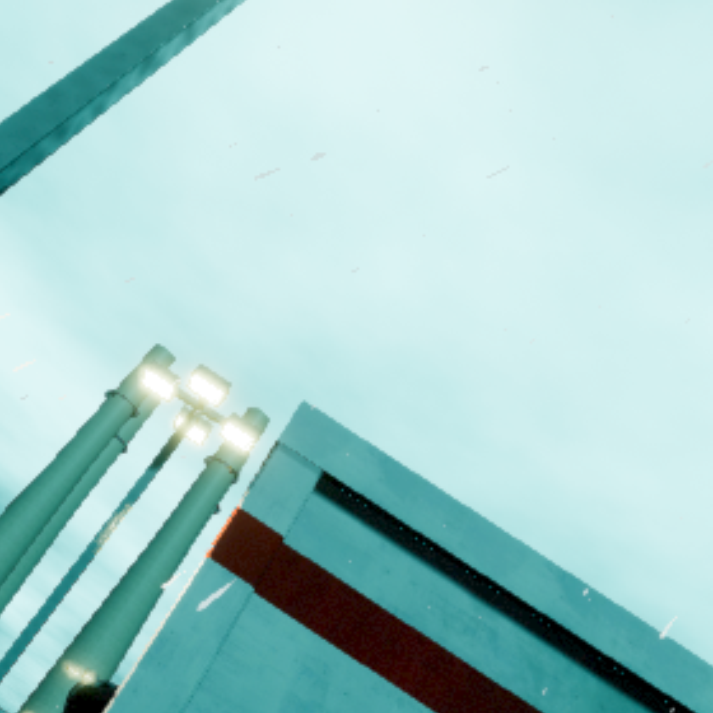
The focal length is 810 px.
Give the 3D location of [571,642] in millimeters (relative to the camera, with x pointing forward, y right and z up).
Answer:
(15721, 3991, -5173)

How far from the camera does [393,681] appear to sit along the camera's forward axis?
14349mm

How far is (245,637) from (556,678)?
5.68 metres

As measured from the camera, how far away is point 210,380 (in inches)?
572

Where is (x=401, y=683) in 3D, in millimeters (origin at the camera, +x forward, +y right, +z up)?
(14370, 763, -5369)

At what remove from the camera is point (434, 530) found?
15586mm

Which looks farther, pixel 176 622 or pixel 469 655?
pixel 469 655

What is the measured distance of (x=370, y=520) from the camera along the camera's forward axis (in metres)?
15.6

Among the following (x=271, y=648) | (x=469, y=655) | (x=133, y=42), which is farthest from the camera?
(x=469, y=655)

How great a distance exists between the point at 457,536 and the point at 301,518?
2950 mm

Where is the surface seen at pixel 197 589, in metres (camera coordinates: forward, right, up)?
(13.78, -2.57, -3.68)

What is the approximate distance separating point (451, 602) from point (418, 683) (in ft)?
5.03

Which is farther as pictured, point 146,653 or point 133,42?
point 146,653

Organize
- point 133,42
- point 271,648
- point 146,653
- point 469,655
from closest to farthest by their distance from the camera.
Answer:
point 133,42 < point 146,653 < point 271,648 < point 469,655

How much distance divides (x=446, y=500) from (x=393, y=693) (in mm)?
3499

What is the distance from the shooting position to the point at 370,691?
14.2 m

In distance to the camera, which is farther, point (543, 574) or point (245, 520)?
point (543, 574)

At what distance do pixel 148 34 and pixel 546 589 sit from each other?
13.9m

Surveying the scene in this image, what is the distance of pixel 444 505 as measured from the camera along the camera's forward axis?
52.2 feet

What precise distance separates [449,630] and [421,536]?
1.65 m

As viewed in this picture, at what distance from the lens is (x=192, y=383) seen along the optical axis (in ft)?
48.7

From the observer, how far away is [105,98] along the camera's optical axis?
3.81 m

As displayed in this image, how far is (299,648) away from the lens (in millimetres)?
14096
